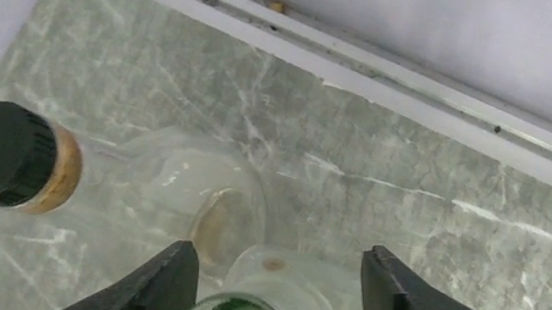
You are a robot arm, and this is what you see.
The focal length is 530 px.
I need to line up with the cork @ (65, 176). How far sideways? Should be 6.3 cm left.
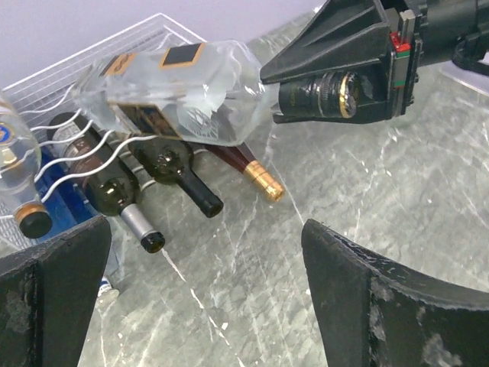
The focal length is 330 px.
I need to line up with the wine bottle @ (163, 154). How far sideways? Should be 7.5 cm left.
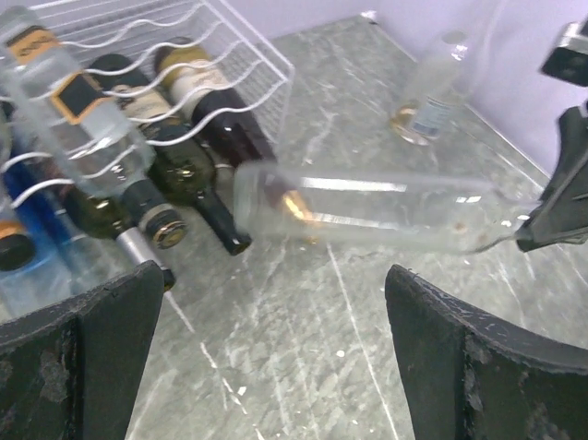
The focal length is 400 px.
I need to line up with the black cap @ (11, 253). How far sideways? Should be 18.1 cm left.
